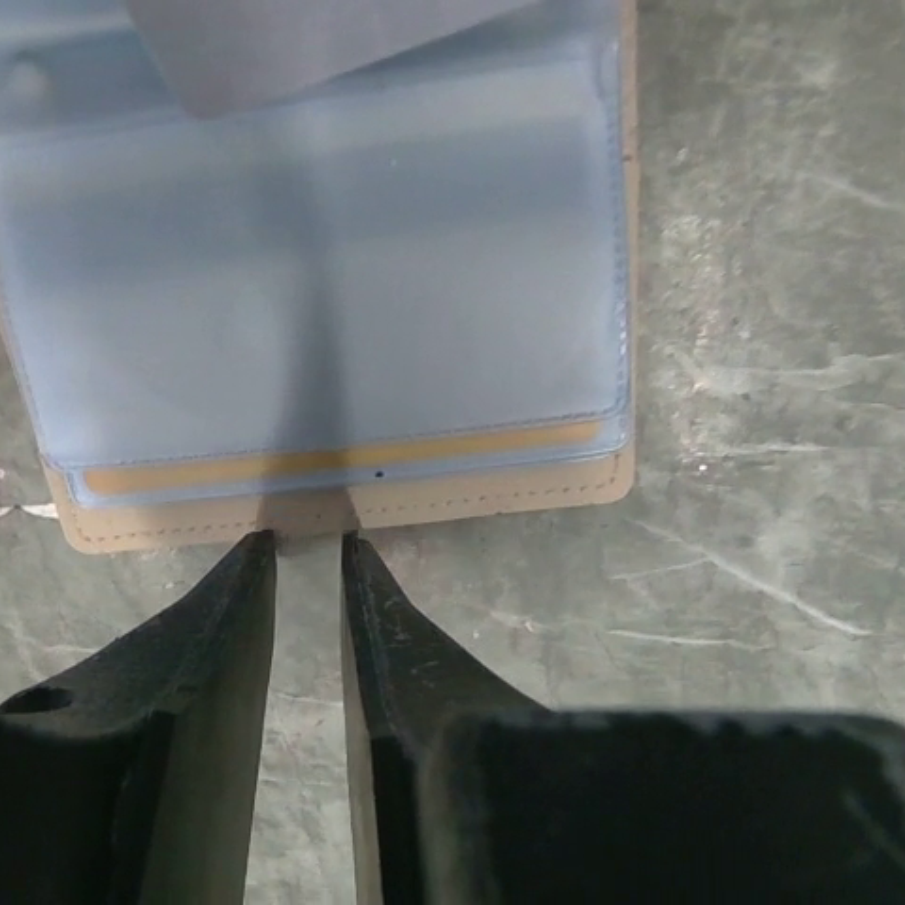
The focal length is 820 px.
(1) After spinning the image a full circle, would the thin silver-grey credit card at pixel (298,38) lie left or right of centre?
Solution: left
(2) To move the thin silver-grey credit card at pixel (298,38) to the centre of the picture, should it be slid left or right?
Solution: right
